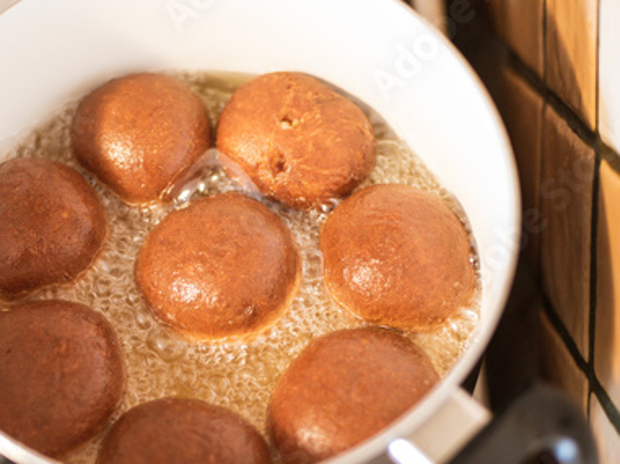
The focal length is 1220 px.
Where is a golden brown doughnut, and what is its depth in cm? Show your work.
Position in the image: (183, 446)
Opposite edges: (103, 443), (267, 448)
Apparent span = sqrt((267 - 103)^2 + (448 - 443)^2) = 164 px
True span ≈ 6.4 cm
Distance = focal length * true span / apparent span = 1220 * 6.4 / 164 = 47.6 cm
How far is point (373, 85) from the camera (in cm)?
58.3
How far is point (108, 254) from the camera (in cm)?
56.6
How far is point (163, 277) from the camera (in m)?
0.530
